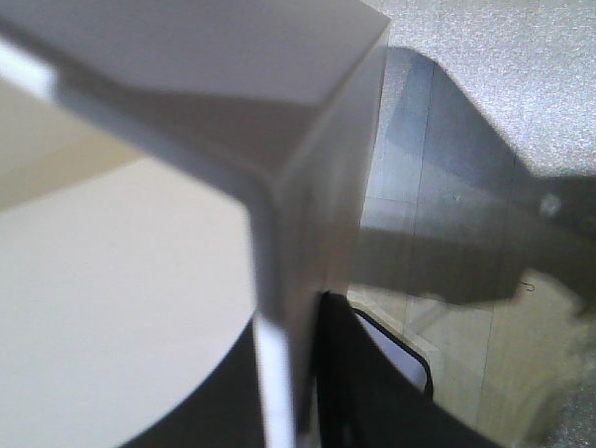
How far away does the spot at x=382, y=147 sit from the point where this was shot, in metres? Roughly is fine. approx. 0.73m
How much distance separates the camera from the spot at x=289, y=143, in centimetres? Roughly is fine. approx. 8cm
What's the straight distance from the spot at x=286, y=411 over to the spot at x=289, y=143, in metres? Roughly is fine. approx. 0.05m
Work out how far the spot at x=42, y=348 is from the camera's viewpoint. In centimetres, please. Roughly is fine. approx. 26cm
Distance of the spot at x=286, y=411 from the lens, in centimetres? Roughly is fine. approx. 10cm
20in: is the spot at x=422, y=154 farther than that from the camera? yep
